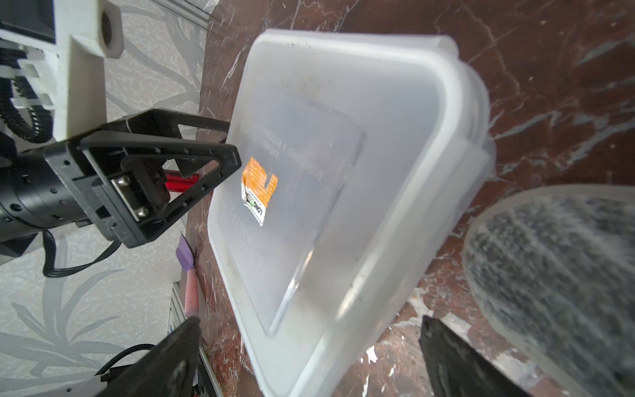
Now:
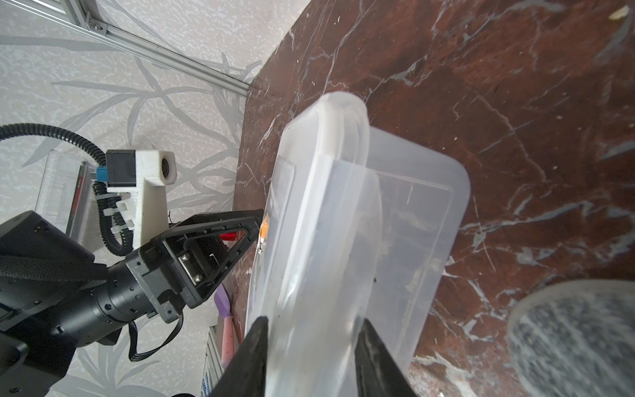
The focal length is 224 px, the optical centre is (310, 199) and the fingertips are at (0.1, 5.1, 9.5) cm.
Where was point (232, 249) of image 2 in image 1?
[197, 183]
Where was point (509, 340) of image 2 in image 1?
[464, 252]
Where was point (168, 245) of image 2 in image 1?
[94, 160]
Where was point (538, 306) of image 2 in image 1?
[497, 215]
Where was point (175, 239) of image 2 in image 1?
[107, 152]
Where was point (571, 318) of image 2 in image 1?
[527, 219]
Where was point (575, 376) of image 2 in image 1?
[521, 274]
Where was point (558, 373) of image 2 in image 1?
[507, 274]
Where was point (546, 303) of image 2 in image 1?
[504, 211]
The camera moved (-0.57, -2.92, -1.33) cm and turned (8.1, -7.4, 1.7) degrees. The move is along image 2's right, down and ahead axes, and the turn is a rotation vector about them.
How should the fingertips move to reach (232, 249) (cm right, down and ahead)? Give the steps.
Same point in image 1: (197, 183)
Lens distortion: small, but non-square pixels can throw off triangulation
Depth by eye ≈ 21.6 cm
Right of the camera ≈ -7.5 cm
Down from the camera ≈ 4.5 cm
From the fingertips = (right, down, depth) − fingertips = (-7.5, 4.5, 21.6) − (0.1, 5.1, 9.5) = (-7.6, -0.6, 12.1) cm
Between the fingers? no
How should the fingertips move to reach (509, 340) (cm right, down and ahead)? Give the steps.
Same point in image 1: (464, 252)
Lens distortion: small, but non-square pixels can throw off triangulation
Depth by eye ≈ 11.6 cm
Right of the camera ≈ 10.4 cm
Down from the camera ≈ 6.8 cm
From the fingertips = (right, down, depth) − fingertips = (10.4, 6.8, 11.6) − (0.1, 5.1, 9.5) = (10.3, 1.7, 2.1) cm
Between the fingers? no
